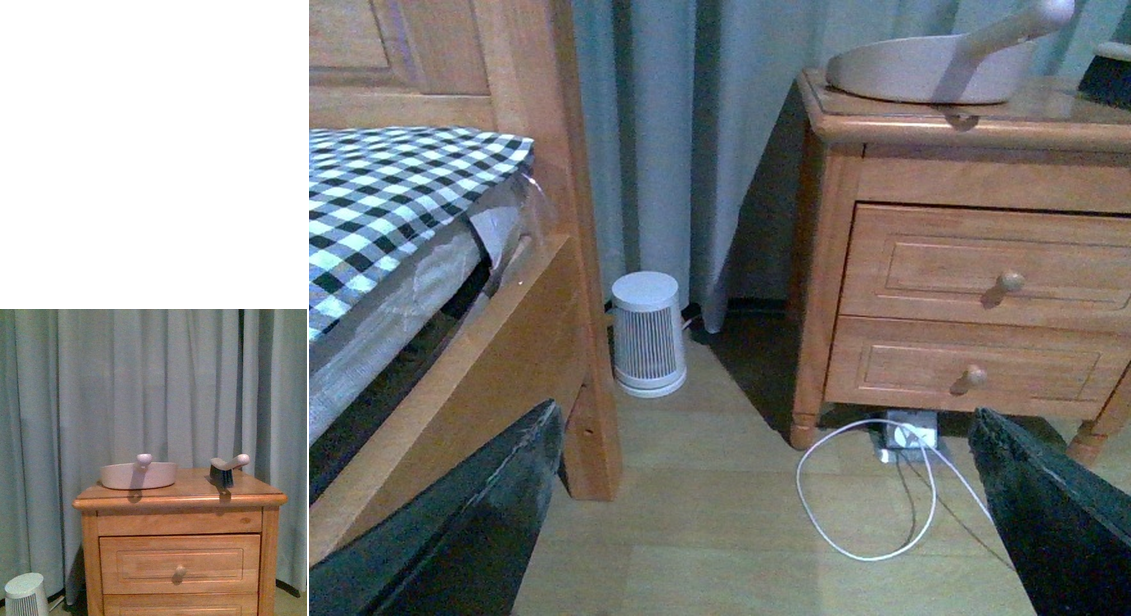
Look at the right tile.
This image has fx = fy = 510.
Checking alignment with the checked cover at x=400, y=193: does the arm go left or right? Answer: left
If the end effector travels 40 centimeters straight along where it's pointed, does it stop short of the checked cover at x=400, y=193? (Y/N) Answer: N
